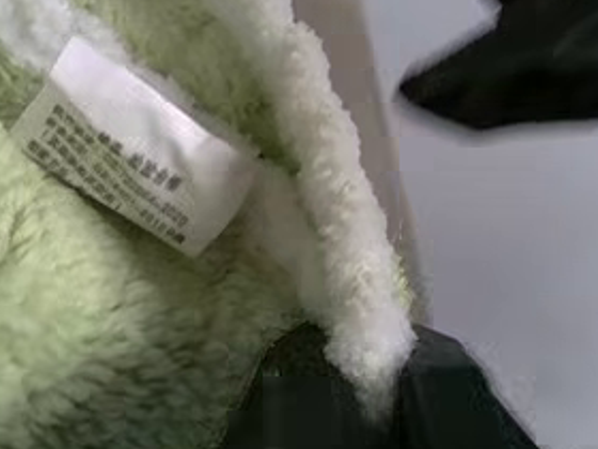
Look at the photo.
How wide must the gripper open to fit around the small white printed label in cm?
1.4 cm
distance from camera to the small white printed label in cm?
9.1 cm
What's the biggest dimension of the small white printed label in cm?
2.5 cm
